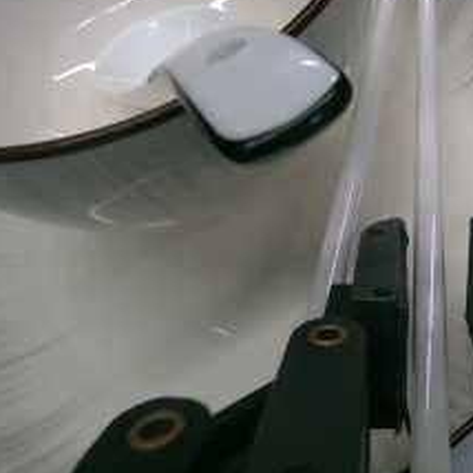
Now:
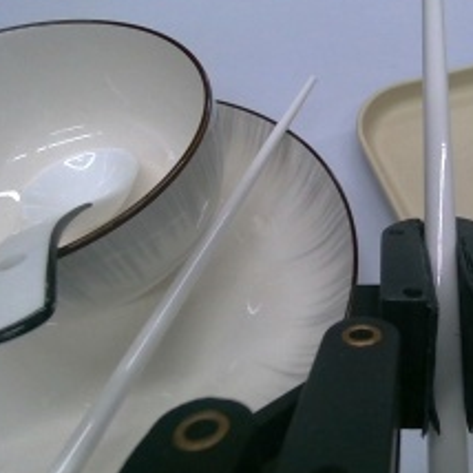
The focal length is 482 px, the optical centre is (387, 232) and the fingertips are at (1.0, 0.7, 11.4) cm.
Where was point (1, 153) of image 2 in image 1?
[61, 16]
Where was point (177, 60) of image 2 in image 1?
out of view
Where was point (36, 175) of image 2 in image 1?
[113, 41]
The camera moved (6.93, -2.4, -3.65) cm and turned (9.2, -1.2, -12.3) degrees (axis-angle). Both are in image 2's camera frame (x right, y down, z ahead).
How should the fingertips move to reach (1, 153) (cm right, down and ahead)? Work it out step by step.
Match in image 1: (61, 16)
Lens distortion: small
Without the rotation = (61, 16) rotated by (-9.2, 1.2, 12.3) degrees = (137, 48)
Parallax in x = 137 - 1 = 136 px
Pixels from centre = 137 - 387 = -250 px
Depth = (focal length * move right - pixels from centre * move ahead) / parallax = (482 * 6.93 - (-250) * (-3.65)) / 136 = (3340.26 - 912.5) / 136 = 2427.76 / 136 = 17.9 cm
Right of the camera: about -14.5 cm
Down from the camera: about -3.0 cm
From the fingertips = (right, down, depth) - fingertips = (-14.5, -3.0, 17.9) - (1.0, 0.7, 11.4) = (-15.5, -3.7, 6.5) cm
Would closing now pinch that exact spot? no
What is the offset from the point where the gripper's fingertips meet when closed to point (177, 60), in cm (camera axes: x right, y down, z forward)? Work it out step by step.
Match in image 1: out of view, so can't triangulate
Depth by eye: about 17.3 cm
Right of the camera = (x - centre x) * depth / focal length = (177 - 387) * 17.3 / 482 = -7.5 cm
Down from the camera = (y - centre y) * depth / focal length = (60 - 232) * 17.3 / 482 = -6.2 cm
From the fingertips = (right, down, depth) - fingertips = (-7.5, -6.2, 17.3) - (1.0, 0.7, 11.4) = (-8.5, -6.9, 5.9) cm
Would closing now pinch that exact spot? no
